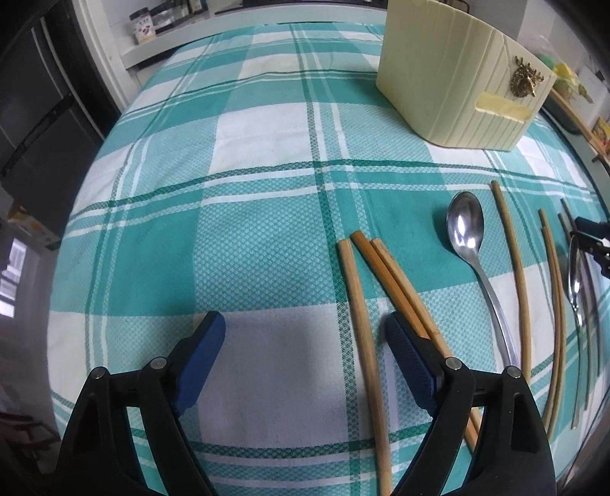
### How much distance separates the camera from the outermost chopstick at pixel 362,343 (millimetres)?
About 105 mm

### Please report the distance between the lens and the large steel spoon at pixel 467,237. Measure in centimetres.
About 11.6 cm

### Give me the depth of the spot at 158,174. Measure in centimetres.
About 15.5 cm

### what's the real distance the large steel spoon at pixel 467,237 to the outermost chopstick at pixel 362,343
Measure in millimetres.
About 88 mm

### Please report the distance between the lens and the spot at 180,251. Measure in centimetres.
About 12.8 cm

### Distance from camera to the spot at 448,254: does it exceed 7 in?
No

